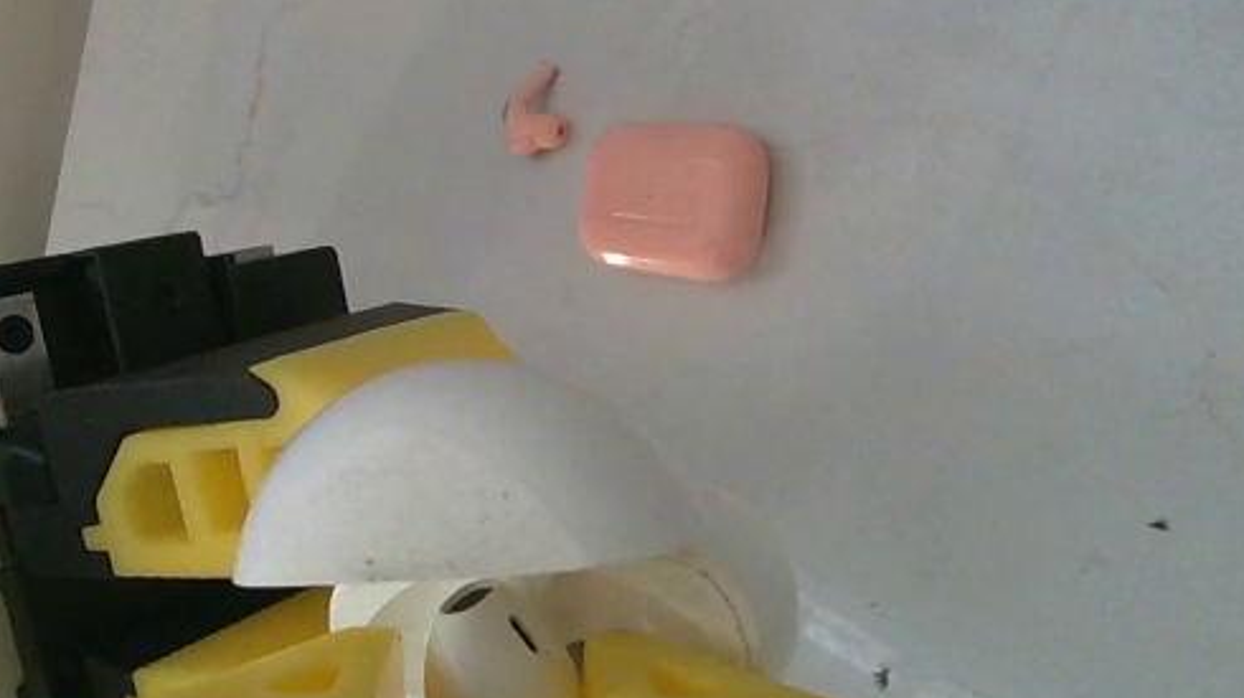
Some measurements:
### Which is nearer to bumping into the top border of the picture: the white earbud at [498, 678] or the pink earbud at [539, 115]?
the pink earbud

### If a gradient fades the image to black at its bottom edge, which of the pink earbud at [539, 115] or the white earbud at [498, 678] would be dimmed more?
the white earbud

